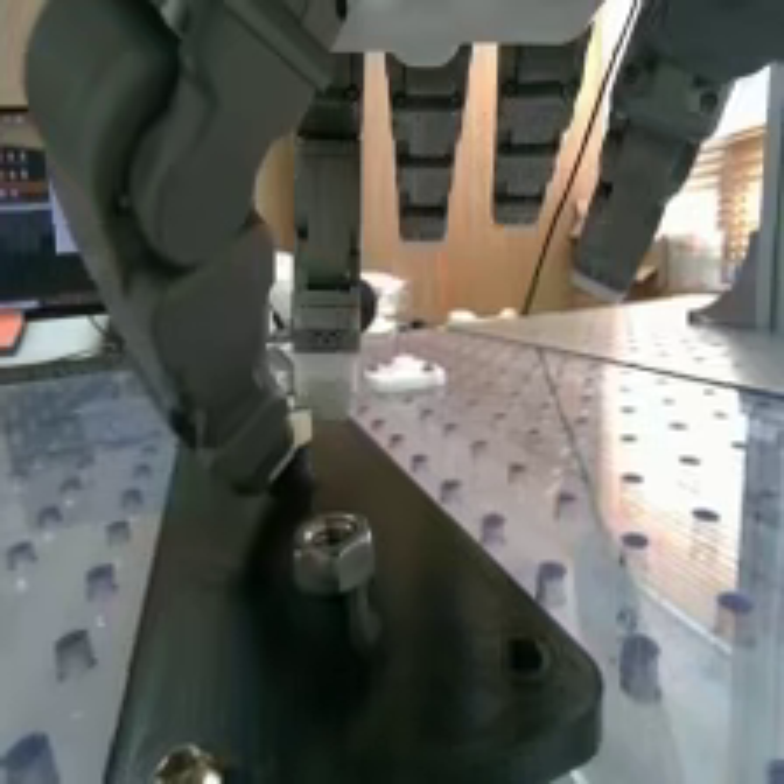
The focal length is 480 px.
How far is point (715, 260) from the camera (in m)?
2.65
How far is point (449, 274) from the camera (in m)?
2.88
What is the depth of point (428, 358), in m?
0.36
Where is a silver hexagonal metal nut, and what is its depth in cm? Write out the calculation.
Position in the image: (334, 554)
Edges: (334, 512), (334, 593)
Size in the image = 593 - 512 = 81 px
Actual size: about 1.3 cm
Distance = focal length * actual size / size in the image = 480 * 1.3 / 81 = 7.7 cm
